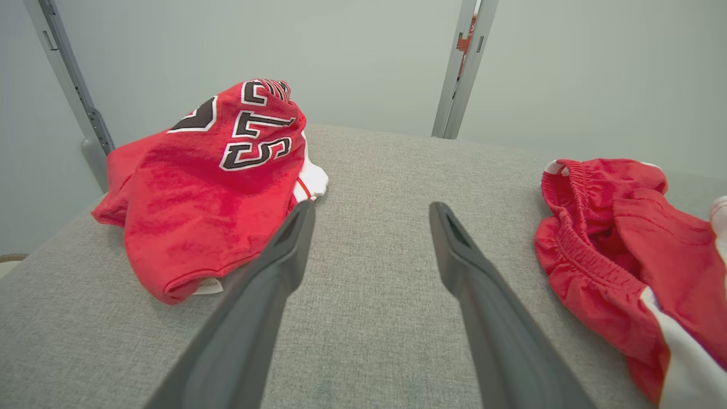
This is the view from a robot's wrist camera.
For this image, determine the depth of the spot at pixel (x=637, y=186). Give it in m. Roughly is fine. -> 0.24 metres.
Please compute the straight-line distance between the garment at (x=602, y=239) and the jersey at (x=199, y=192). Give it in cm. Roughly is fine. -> 34 centimetres.
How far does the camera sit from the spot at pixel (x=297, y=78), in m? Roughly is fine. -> 0.70 metres.
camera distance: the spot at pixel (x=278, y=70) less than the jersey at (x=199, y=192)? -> No.
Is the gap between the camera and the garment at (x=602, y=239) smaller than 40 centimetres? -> Yes.
